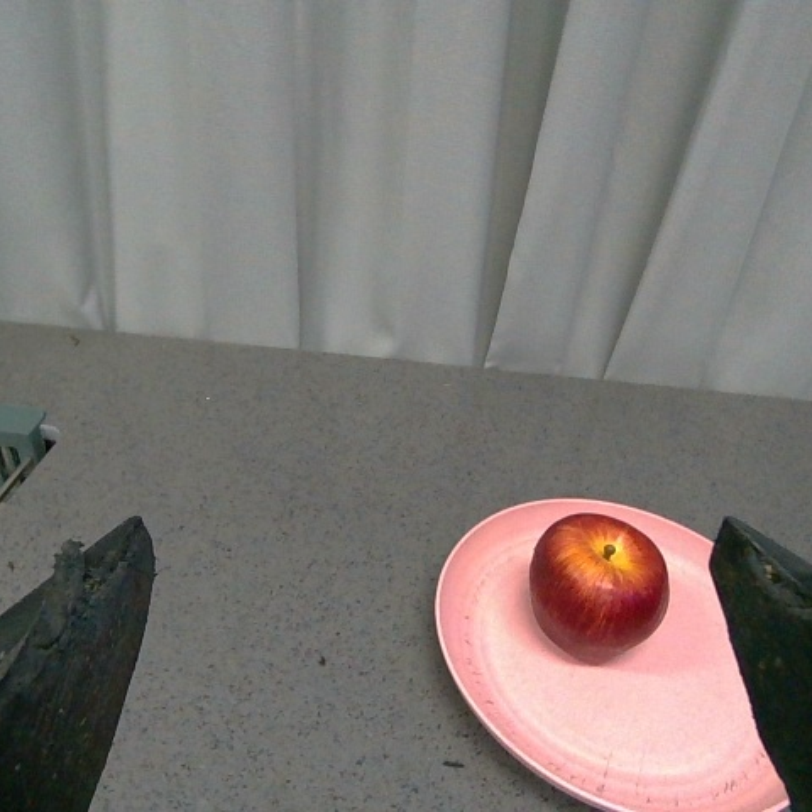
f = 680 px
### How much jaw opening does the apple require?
Approx. 7.7 centimetres.

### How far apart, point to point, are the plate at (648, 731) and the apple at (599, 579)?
Approx. 9.0 centimetres.

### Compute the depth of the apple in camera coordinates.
Approx. 37.6 centimetres.

